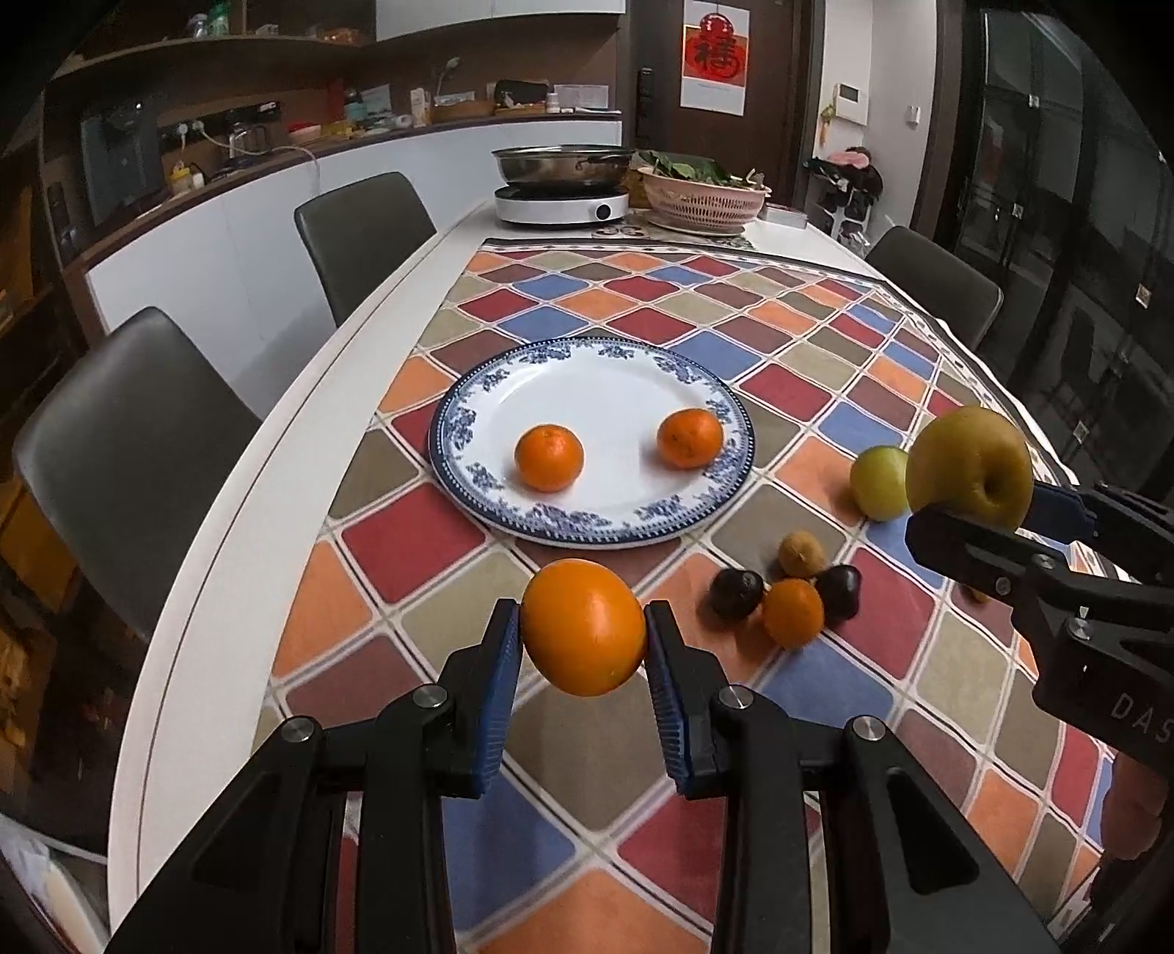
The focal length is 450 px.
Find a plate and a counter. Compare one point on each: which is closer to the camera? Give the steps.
Plate: pixel (470, 412), depth ≈ 31.0 cm
Counter: pixel (243, 514), depth ≈ 25.7 cm
Compare the depths: 25.7 < 31.0
Closer: counter
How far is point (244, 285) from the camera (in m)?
0.723
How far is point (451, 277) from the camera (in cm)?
52.8
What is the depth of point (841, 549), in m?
0.242
